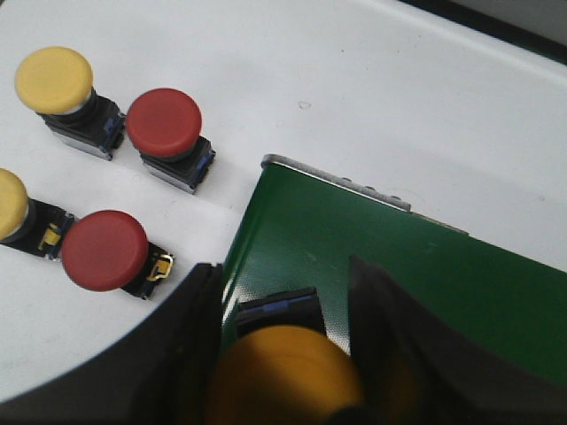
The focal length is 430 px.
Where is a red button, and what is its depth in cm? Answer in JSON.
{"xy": [104, 248], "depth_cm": 20.2}
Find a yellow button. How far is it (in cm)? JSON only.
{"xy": [54, 77], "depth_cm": 22.4}
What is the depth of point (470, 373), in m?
0.069
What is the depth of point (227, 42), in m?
0.327
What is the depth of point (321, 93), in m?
0.320
